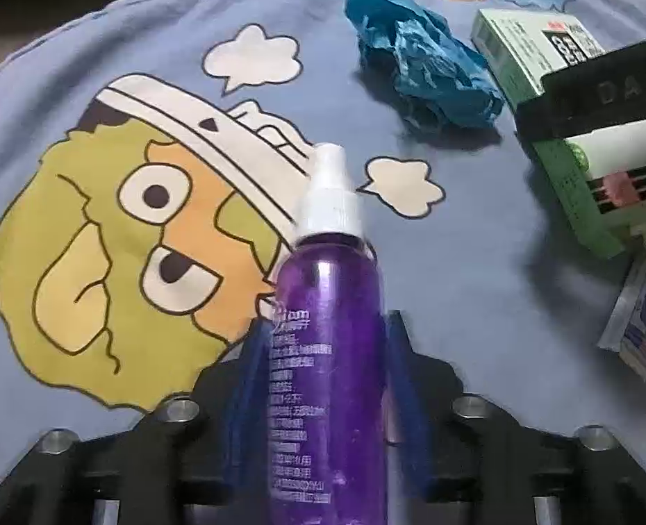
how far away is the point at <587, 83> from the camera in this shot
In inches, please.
roughly 3.8 in

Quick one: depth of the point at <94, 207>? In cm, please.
roughly 14.7 cm

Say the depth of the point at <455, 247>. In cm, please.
roughly 15.2 cm

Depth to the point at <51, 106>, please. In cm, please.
roughly 16.2 cm

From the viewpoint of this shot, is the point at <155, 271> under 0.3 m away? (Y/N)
Y

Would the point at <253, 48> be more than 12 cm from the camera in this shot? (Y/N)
Y

